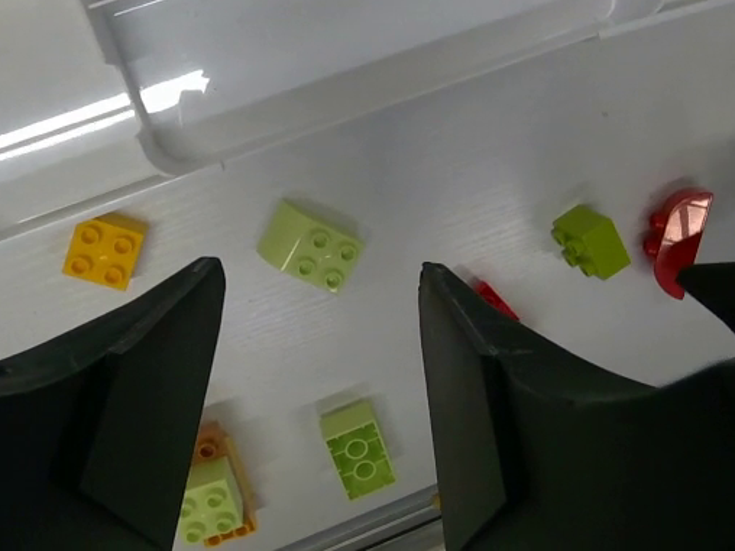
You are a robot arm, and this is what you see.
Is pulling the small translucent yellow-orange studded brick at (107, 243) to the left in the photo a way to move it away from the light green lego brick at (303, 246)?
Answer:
Yes.
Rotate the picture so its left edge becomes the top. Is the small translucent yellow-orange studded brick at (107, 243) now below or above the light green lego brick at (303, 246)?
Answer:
Above.
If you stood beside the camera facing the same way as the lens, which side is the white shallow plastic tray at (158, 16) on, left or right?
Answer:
Left.
